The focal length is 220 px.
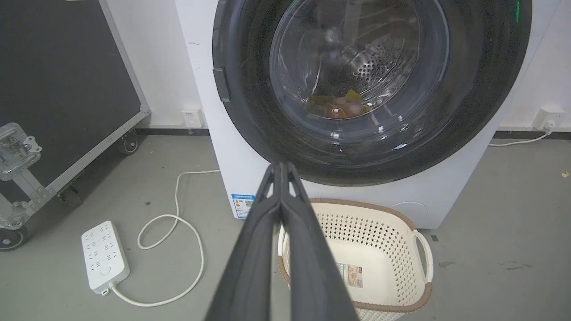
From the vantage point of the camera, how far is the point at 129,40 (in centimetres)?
94.8

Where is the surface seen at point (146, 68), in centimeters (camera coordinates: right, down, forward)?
(-65.6, -41.6, 102.0)

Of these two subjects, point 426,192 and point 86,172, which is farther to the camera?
point 86,172

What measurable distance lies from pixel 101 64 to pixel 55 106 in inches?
10.41

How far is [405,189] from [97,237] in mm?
931

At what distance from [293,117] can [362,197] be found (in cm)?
28.5

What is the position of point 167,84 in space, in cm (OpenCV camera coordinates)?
(-57.3, -35.1, 106.0)

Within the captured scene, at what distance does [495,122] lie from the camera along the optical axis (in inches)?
16.32

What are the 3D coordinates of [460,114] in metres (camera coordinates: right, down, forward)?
(0.309, -0.072, 0.373)

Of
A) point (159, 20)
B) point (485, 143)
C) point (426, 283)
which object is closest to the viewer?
point (426, 283)

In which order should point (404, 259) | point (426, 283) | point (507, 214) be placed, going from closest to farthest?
1. point (426, 283)
2. point (404, 259)
3. point (507, 214)

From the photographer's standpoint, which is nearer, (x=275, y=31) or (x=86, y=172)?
(x=275, y=31)

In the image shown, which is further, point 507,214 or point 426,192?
point 507,214

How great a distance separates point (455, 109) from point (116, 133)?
3.912ft

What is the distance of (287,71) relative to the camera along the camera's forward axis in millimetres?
427

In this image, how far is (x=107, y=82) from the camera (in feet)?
2.925

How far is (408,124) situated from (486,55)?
15.4 cm

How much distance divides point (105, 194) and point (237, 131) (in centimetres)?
77.6

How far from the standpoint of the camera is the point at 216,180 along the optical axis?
89.8cm

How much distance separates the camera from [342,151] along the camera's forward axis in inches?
18.50

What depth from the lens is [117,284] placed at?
586 millimetres

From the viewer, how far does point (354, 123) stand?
484mm

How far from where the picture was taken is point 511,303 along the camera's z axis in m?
0.478
